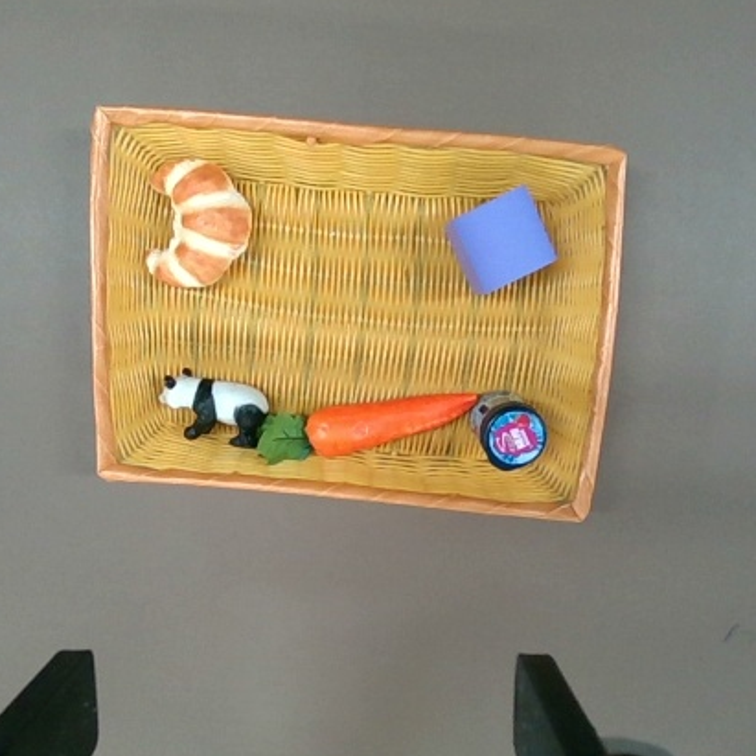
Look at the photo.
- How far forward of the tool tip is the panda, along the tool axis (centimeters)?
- ~42.6 centimetres.
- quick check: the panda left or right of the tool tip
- Left.
